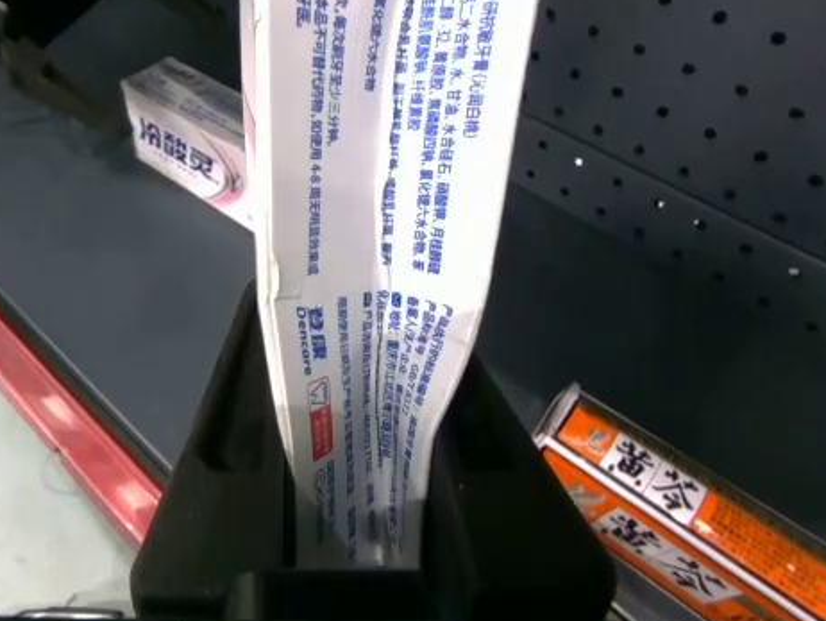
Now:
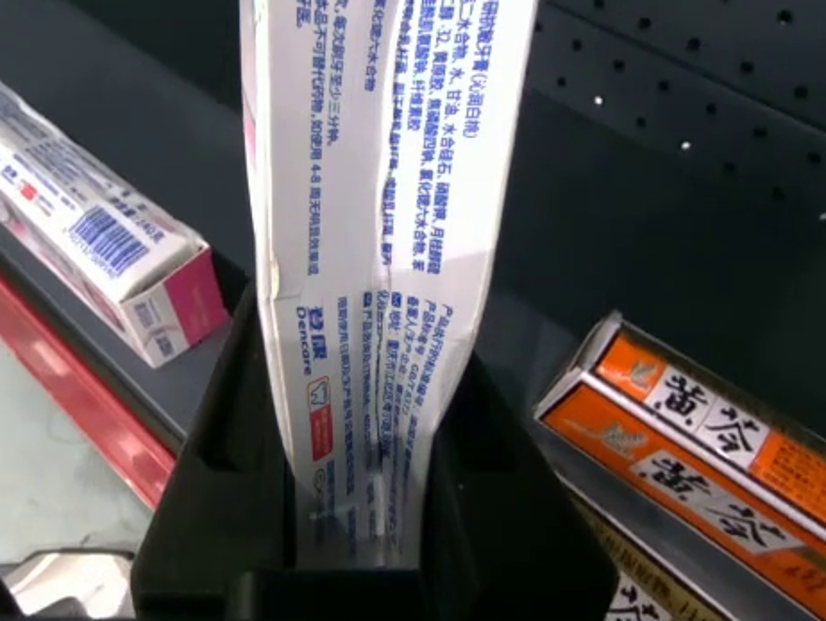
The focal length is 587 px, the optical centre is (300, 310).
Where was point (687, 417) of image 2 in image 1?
[636, 479]
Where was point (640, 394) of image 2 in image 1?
[596, 458]
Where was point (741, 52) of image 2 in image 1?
[678, 160]
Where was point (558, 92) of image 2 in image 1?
[528, 182]
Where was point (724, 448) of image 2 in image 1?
[669, 506]
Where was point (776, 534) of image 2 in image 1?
[719, 584]
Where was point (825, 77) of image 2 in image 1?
[747, 183]
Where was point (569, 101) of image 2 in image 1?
[538, 190]
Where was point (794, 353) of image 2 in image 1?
[739, 420]
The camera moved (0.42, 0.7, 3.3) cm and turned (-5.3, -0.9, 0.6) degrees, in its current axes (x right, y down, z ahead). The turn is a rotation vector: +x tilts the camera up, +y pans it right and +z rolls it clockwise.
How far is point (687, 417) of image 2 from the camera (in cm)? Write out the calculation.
In image 1: (636, 479)
Lens distortion: small
Corrected for the turn = (636, 479) rotated by (5.3, 0.9, -0.6) degrees = (642, 419)
Disparity in x = 642 − 687 = -45 px
Pixels from centre = 642 − 300 = 342 px
Depth = (focal length × move right − pixels from centre × move ahead) / disparity = (587 × 0.42 − 342 × 3.3) / (-45) = (246.54 − 1128.6) / (-45) = -882.06 / (-45) = 19.6 cm
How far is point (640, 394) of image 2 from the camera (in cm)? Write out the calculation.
In image 1: (596, 458)
Lens distortion: small
Corrected for the turn = (596, 458) rotated by (5.3, 0.9, -0.6) degrees = (603, 399)
Disparity in x = 603 − 640 = -37 px
Pixels from centre = 603 − 300 = 303 px
Depth = (focal length × move right − pixels from centre × move ahead) / disparity = (587 × 0.42 − 303 × 3.3) / (-37) = (246.54 − 999.9) / (-37) = -753.36 / (-37) = 20.4 cm
